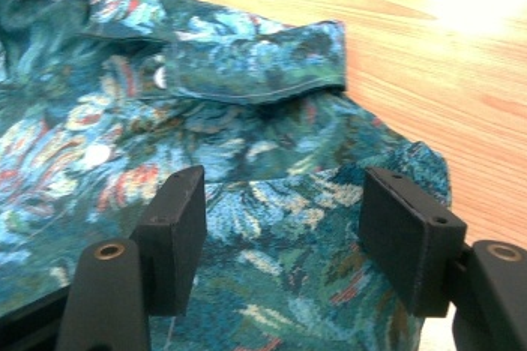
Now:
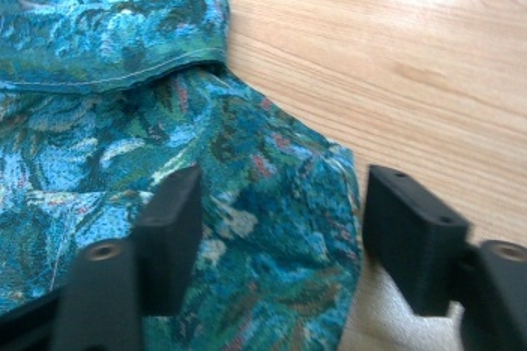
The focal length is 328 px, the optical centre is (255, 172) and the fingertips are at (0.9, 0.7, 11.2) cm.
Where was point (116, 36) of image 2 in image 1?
[259, 61]
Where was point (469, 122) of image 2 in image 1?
out of view
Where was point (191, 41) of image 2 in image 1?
[322, 68]
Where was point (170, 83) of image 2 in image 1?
[299, 101]
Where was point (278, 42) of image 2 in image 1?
[378, 73]
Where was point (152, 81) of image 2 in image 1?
[293, 98]
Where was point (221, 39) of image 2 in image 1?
[343, 68]
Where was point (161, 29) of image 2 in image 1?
[294, 57]
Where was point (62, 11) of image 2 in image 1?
[217, 39]
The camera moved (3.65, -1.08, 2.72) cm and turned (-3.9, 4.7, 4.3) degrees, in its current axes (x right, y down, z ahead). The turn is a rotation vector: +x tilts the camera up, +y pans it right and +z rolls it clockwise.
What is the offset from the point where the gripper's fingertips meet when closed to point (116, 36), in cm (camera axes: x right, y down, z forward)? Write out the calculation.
In image 1: (259, 61)
Lens distortion: small
Without the rotation = (259, 61) rotated by (3.9, -4.7, -4.3) degrees = (222, 36)
Disparity in x = 222 - 116 = 106 px
Pixels from centre = 222 - 255 = -33 px
Depth = (focal length * move right - pixels from centre * move ahead) / disparity = (328 * 3.65 - (-33) * 2.72) / 106 = (1197.2 - (-89.76)) / 106 = 1286.96 / 106 = 12.1 cm
Right of the camera = (x - centre x) * depth / focal length = (116 - 255) * 12.1 / 328 = -5.1 cm
Down from the camera = (y - centre y) * depth / focal length = (36 - 172) * 12.1 / 328 = -5.0 cm
Offset = (right, down, depth) - fingertips = (-5.1, -5.0, 12.1) - (0.9, 0.7, 11.2) = (-6.0, -5.7, 0.9) cm
Would the fingertips close on that exact spot? no
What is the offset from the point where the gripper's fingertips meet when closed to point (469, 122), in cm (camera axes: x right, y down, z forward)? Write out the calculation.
In image 1: out of view, so can't triangulate
Depth: about 12.6 cm
Right of the camera = (x - centre x) * depth / focal length = (469 - 255) * 12.6 / 328 = 8.2 cm
Down from the camera = (y - centre y) * depth / focal length = (122 - 172) * 12.6 / 328 = -1.9 cm
Offset = (right, down, depth) - fingertips = (8.2, -1.9, 12.6) - (0.9, 0.7, 11.2) = (7.3, -2.6, 1.4) cm
Would the fingertips close on that exact spot? no
